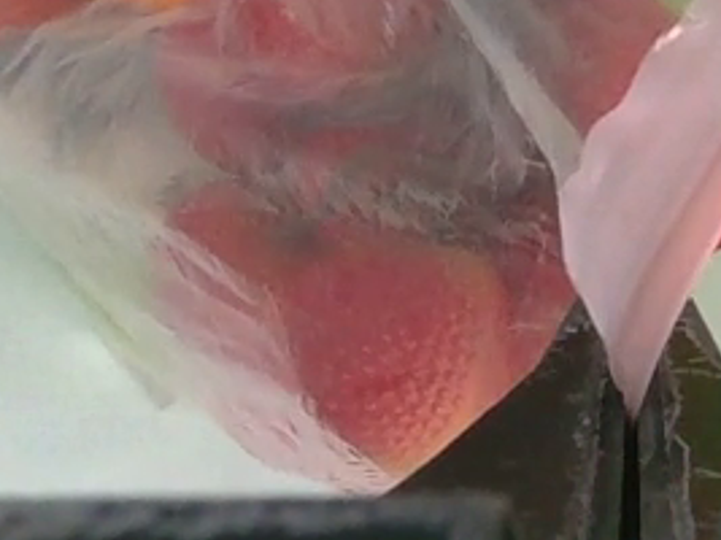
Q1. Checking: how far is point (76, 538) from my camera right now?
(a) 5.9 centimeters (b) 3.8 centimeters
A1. (b) 3.8 centimeters

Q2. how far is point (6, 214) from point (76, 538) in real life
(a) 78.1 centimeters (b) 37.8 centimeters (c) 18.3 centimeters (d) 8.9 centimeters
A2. (b) 37.8 centimeters

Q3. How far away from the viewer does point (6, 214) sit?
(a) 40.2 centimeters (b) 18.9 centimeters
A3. (a) 40.2 centimeters

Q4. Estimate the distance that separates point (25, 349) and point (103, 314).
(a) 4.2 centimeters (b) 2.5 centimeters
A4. (b) 2.5 centimeters

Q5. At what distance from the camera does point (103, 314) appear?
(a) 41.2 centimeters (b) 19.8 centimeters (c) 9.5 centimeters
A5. (a) 41.2 centimeters

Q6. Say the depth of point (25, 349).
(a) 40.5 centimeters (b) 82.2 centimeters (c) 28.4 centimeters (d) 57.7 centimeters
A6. (a) 40.5 centimeters

